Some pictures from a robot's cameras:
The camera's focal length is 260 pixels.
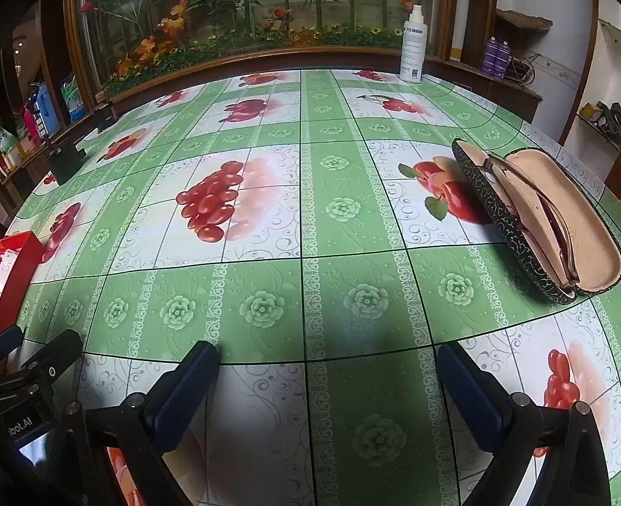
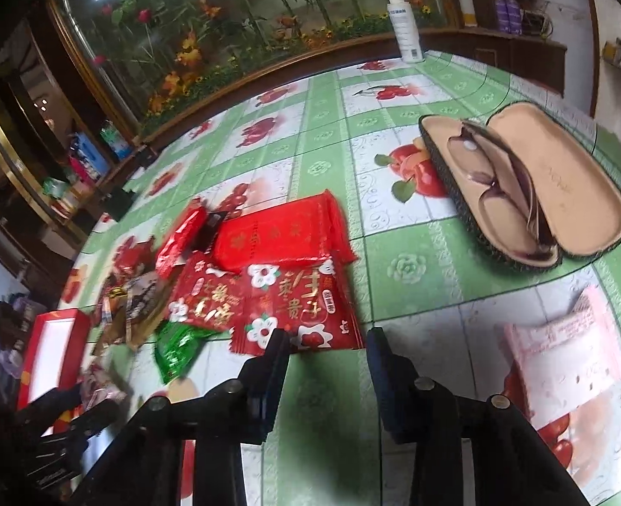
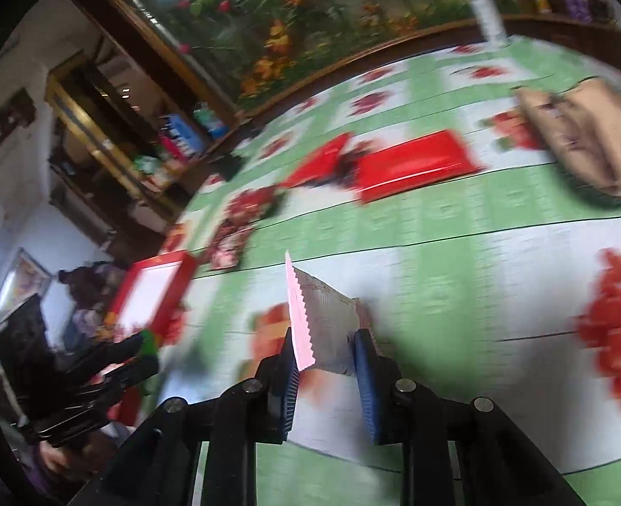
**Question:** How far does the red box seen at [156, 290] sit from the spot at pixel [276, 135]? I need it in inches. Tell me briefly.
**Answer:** Looks like 16.0 in.

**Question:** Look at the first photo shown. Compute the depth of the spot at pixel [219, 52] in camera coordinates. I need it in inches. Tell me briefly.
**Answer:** The camera is 35.0 in from the spot at pixel [219, 52].

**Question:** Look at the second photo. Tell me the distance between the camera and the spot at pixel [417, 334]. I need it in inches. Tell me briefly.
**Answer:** About 4.6 in from the camera.

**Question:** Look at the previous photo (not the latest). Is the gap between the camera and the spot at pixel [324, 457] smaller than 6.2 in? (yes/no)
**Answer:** Yes

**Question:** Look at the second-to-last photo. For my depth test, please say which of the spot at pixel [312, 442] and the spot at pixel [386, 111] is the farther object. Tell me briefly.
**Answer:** The spot at pixel [386, 111] is the farther one.

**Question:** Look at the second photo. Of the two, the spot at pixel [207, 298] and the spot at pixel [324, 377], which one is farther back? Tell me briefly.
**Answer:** I think the spot at pixel [207, 298].

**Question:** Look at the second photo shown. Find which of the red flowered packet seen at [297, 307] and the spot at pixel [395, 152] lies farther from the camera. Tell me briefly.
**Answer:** The spot at pixel [395, 152].

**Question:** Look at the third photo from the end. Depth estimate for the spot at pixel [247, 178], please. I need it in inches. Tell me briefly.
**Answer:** The depth is 7.8 in.

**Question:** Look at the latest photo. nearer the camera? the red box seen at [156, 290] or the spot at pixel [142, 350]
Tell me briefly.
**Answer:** It's the spot at pixel [142, 350].

